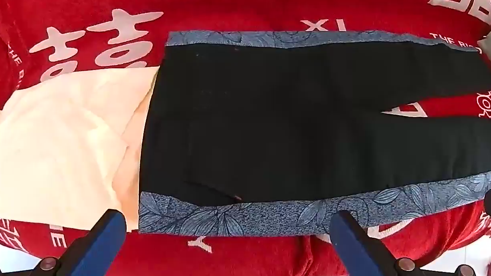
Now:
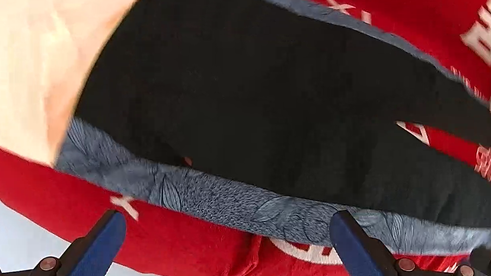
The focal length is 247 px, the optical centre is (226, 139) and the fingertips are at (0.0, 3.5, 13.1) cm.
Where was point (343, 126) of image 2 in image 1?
[345, 132]
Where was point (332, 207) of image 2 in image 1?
[355, 197]
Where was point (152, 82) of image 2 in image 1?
[192, 147]
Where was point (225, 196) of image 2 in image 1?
[272, 214]
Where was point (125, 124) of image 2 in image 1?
[184, 185]
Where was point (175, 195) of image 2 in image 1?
[236, 225]
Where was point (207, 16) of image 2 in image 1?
[214, 79]
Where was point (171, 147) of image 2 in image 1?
[222, 192]
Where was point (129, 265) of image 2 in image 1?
out of view
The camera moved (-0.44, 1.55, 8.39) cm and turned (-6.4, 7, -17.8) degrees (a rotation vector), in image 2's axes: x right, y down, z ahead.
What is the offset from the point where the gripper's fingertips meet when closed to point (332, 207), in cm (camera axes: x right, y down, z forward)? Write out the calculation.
Same point in image 1: (355, 197)
Lens distortion: too large to triangulate
Estimated depth ≈ 26.2 cm
Right of the camera ≈ 12.4 cm
Down from the camera ≈ 8.0 cm
From the fingertips = (right, down, depth) − fingertips = (12.4, 8.0, 26.2) − (0.0, 3.5, 13.1) = (12.4, 4.5, 13.1) cm
Between the fingers? no
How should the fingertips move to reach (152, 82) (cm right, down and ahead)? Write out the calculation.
Same point in image 1: (192, 147)
Lens distortion: too large to triangulate
Estimated depth ≈ 26.4 cm
Right of the camera ≈ -8.4 cm
Down from the camera ≈ -6.5 cm
From the fingertips = (right, down, depth) − fingertips = (-8.4, -6.5, 26.4) − (0.0, 3.5, 13.1) = (-8.4, -10.0, 13.3) cm
Between the fingers? no
